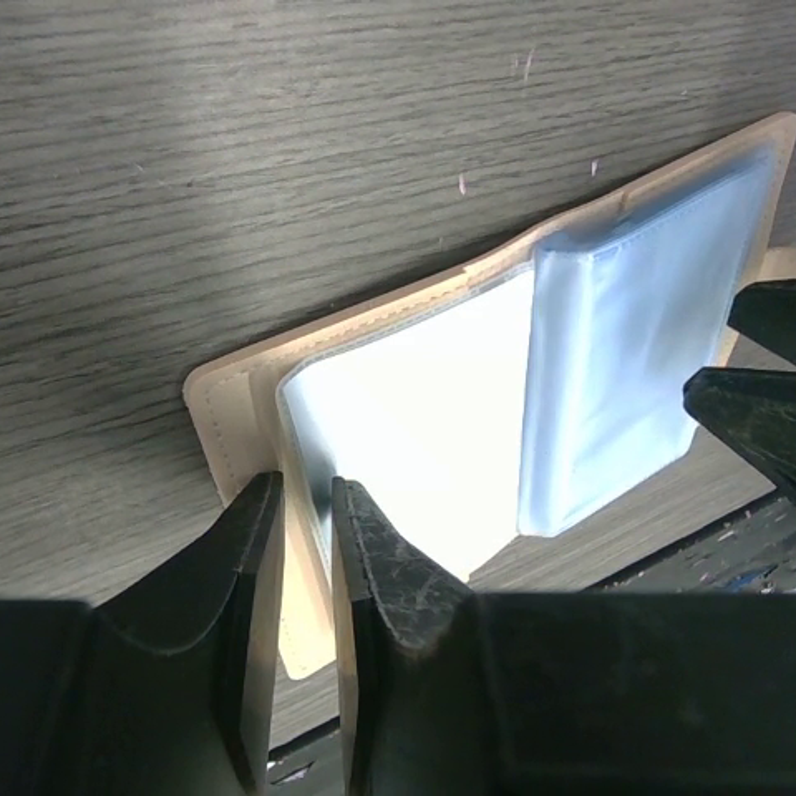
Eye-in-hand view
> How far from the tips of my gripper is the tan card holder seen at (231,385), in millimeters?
30 mm
